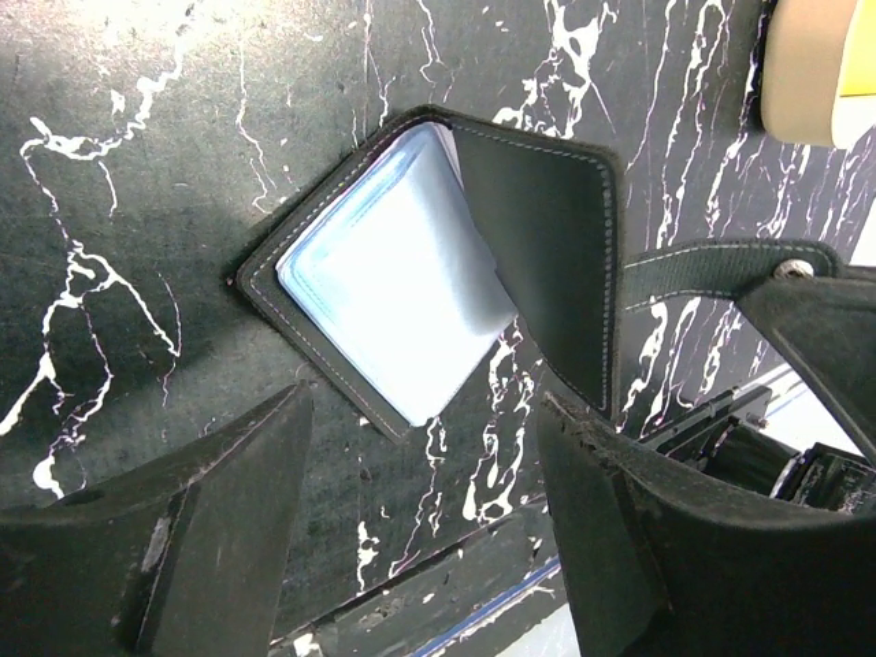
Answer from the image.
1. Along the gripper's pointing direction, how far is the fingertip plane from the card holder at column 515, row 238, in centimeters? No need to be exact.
6 centimeters in the pointing direction.
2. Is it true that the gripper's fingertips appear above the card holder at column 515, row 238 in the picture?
No.
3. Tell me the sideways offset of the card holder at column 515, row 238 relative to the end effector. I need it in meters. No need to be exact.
That's 0.03 meters right.
